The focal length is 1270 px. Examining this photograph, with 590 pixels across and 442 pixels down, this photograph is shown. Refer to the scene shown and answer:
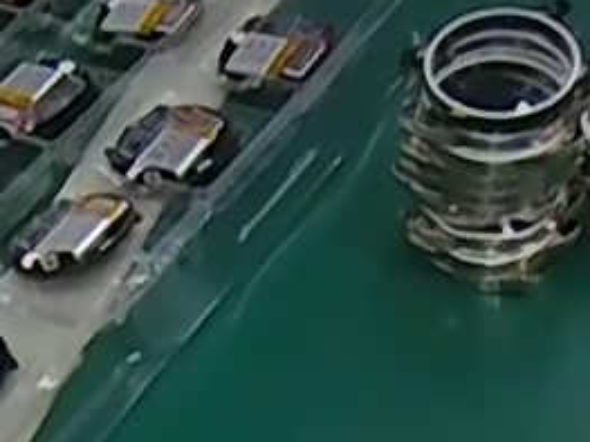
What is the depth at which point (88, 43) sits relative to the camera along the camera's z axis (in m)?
0.509

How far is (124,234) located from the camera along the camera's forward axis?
16.77 inches

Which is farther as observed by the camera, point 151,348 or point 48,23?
point 48,23

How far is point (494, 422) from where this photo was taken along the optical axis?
453mm

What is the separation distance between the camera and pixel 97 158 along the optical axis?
465 mm

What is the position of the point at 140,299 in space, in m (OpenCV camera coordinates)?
(-0.049, 0.025, 0.407)

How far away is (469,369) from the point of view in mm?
448

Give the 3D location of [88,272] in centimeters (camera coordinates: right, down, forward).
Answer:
(-6.7, 1.7, 41.7)

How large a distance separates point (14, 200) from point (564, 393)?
0.206 meters

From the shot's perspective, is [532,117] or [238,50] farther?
[238,50]

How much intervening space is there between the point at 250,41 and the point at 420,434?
0.525ft

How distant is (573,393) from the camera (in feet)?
1.438

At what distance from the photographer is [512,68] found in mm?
383

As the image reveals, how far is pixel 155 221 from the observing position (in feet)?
1.415

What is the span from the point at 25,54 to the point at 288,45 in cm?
11.4

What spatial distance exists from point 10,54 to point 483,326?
22.5 cm

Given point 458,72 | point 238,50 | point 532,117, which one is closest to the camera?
point 532,117

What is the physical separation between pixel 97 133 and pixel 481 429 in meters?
0.178

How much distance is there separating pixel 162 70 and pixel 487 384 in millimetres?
169

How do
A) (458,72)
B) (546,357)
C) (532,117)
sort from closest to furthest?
(532,117) → (458,72) → (546,357)

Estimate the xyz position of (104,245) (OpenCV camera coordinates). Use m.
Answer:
(-0.062, 0.008, 0.423)

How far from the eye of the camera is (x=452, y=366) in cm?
45.1

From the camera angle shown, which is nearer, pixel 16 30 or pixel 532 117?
pixel 532 117
